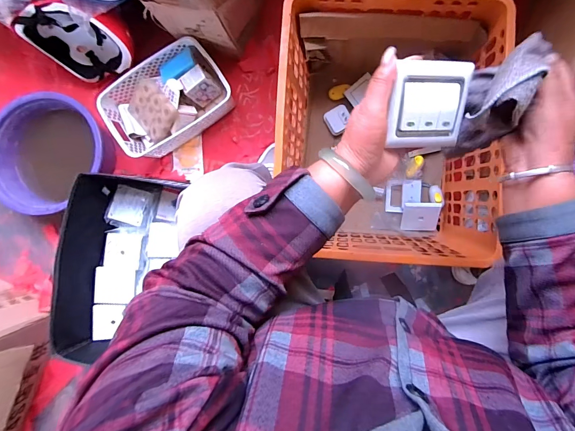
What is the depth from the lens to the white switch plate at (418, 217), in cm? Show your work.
Edges: (401, 217), (439, 217)
Real span parallel to the image plane ≈ 9.3 cm
Span in the image = 439 − 401 = 38 px
Focal length ≈ 310 px
Depth = focal length × real span / span in the image = 310 × 9.3 / 38 = 75.9 cm
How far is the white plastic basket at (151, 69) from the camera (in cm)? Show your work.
Edges: (112, 136), (218, 66)
Real span parallel to the image plane ≈ 32.1 cm
Span in the image = √((218 − 112)² + (136 − 66)²) = 127 px
Depth = focal length × real span / span in the image = 310 × 32.1 / 127 = 78.4 cm
